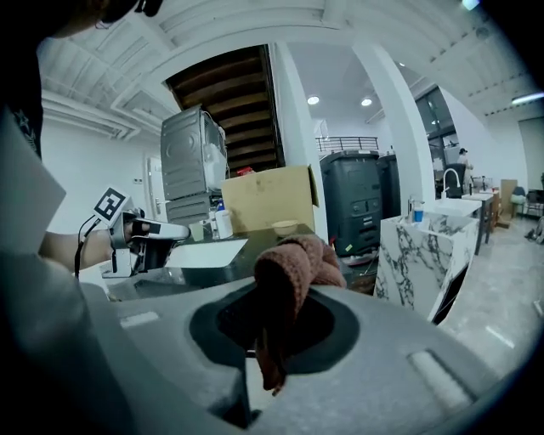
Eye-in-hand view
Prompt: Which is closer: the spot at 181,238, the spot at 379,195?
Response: The spot at 181,238

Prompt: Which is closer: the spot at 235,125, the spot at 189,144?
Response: The spot at 189,144

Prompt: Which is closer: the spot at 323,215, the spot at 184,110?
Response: The spot at 323,215

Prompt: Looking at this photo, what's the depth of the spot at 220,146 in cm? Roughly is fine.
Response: ~125 centimetres

